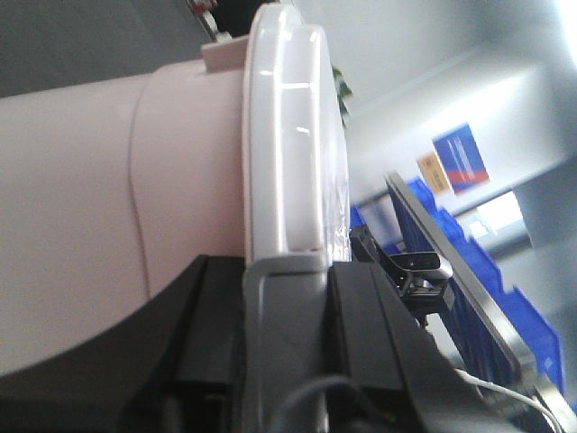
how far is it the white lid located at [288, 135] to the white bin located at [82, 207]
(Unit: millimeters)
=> 66 mm
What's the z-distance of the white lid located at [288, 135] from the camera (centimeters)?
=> 10.4 cm
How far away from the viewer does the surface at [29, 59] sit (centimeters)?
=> 33.1 cm
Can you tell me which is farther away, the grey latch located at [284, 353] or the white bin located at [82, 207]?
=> The white bin
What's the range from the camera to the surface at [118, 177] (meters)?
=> 0.126 m
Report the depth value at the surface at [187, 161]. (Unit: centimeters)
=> 11.9 cm
